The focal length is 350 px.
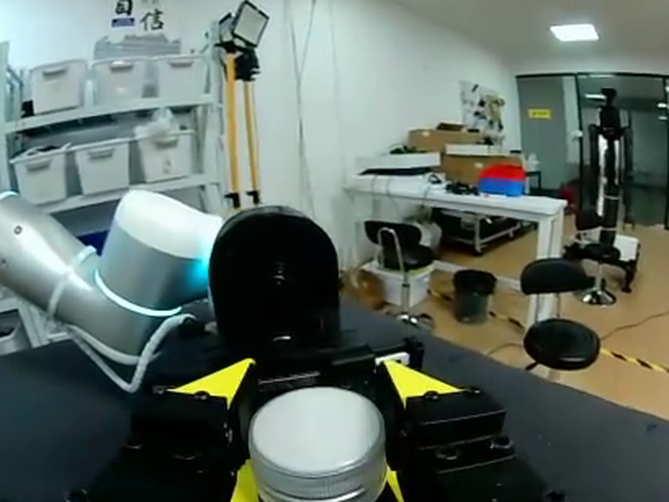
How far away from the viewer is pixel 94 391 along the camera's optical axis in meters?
0.33

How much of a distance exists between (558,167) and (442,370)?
5649 millimetres

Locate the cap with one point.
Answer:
(316, 452)

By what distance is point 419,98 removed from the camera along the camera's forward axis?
3.23 metres

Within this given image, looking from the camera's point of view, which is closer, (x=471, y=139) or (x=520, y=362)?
(x=520, y=362)

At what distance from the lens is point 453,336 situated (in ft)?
6.12

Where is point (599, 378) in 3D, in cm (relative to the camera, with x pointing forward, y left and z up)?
(123.4, -130.4, -62.9)

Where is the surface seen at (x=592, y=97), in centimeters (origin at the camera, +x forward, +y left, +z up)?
(379.3, -400.2, 231.3)

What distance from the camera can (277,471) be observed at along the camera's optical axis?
2.66 inches

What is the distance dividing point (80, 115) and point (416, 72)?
306.9cm

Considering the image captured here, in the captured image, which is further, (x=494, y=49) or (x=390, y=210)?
(x=494, y=49)

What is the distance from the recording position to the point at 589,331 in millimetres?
1039

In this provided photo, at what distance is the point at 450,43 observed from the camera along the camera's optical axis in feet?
11.30

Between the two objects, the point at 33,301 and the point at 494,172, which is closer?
the point at 33,301

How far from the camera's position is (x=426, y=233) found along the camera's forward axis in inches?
113.95

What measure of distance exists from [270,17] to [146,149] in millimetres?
1540

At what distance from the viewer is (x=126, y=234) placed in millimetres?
255

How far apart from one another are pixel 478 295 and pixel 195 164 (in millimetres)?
1885
